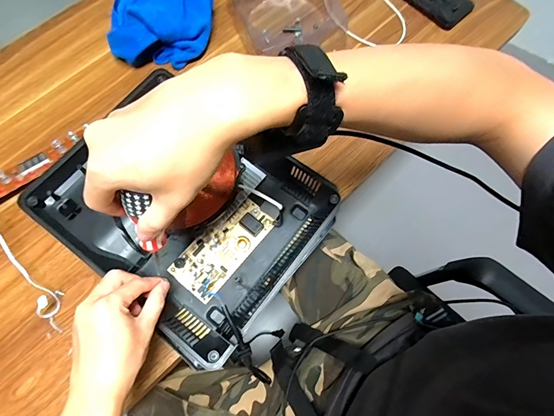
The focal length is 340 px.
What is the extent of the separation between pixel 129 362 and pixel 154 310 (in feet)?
0.186

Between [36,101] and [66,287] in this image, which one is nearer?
[66,287]

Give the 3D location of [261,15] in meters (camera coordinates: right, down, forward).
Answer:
(-0.027, -0.350, 0.639)

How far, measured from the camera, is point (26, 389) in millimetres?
427

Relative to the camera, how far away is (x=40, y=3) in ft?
7.133

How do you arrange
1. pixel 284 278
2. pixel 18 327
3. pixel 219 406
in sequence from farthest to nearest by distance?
pixel 219 406
pixel 18 327
pixel 284 278

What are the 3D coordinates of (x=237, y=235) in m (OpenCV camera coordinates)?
(-0.053, 0.038, 0.461)

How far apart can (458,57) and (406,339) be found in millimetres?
432

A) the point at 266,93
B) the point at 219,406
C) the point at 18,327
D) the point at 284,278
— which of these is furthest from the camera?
the point at 219,406

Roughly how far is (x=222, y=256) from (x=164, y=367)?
0.162m

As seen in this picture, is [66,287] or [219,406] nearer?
[66,287]

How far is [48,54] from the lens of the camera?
2.023ft

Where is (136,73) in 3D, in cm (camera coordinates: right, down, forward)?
(-23.5, -22.6, 59.0)

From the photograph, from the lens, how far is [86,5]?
0.649 meters

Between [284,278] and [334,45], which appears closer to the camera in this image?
[284,278]

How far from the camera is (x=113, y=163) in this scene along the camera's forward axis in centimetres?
22.9

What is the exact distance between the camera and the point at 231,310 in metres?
0.429

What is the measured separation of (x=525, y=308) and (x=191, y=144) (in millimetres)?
590

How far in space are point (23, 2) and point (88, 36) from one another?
2.128 meters

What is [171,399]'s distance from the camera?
57.3 cm

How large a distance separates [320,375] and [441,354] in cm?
26.2

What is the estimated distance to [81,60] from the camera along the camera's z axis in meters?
0.611

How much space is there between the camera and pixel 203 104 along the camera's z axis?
0.717ft
